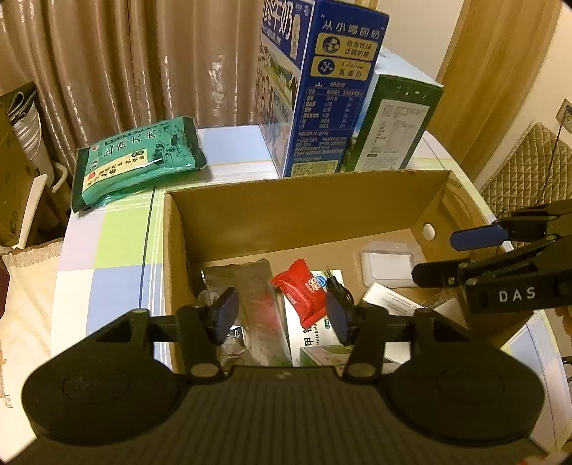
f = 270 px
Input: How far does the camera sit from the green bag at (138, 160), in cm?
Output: 33.2 cm
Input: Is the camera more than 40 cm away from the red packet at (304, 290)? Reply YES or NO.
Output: NO
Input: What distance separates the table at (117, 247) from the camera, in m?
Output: 0.306 m
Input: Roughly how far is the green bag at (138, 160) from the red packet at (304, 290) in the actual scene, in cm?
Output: 28.7 cm
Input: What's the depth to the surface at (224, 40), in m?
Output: 0.938 m
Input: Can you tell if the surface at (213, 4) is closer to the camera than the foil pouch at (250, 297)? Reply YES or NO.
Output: NO
